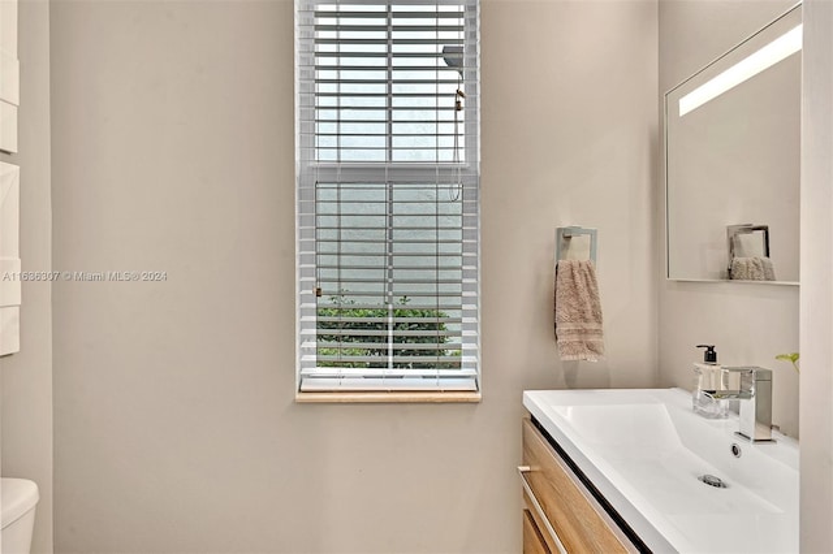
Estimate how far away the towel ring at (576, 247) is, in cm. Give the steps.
Edge pixels: (555, 245), (597, 245)
Actual size ≈ 13.8 cm
Size in the image = 597 - 555 = 42 px
Focal length ≈ 500 px
Depth = focal length × actual size / size in the image = 500 × 13.8 / 42 = 164.3 cm
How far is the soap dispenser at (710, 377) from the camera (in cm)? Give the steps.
Edge pixels: (710, 344), (710, 418)
Actual size ≈ 17.6 cm
Size in the image = 418 - 344 = 74 px
Depth = focal length × actual size / size in the image = 500 × 17.6 / 74 = 118.9 cm
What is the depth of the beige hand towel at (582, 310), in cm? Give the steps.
Edge pixels: (579, 259), (579, 361)
Actual size ≈ 31.8 cm
Size in the image = 361 - 259 = 102 px
Depth = focal length × actual size / size in the image = 500 × 31.8 / 102 = 155.9 cm
